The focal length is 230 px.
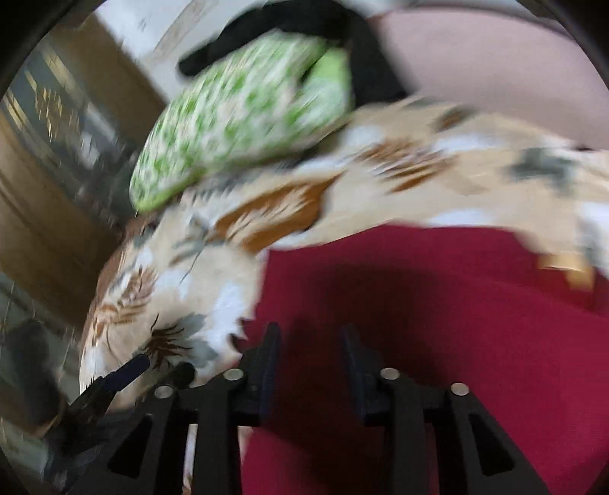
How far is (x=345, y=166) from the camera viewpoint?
0.848 feet

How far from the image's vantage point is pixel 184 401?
6.4 centimetres

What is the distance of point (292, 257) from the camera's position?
0.177 metres

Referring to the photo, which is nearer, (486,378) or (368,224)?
(486,378)

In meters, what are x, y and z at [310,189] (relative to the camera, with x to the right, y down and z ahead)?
(0.005, -0.085, 0.239)

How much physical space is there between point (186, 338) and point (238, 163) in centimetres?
23.7

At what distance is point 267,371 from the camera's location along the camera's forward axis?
8.2cm

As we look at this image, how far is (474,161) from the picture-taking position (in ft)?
0.510

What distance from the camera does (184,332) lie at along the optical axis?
0.229 m

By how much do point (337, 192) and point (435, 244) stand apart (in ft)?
0.364

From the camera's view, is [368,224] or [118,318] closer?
[368,224]

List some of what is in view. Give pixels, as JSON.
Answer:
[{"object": "dark wooden cabinet", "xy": [50, 171]}]

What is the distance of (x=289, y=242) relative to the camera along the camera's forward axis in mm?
218

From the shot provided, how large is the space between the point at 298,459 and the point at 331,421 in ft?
0.118

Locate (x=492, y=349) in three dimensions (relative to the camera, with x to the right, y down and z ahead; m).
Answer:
(0.100, 0.042, 0.091)

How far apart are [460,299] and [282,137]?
0.803 ft

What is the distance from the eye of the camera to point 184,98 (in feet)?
0.868
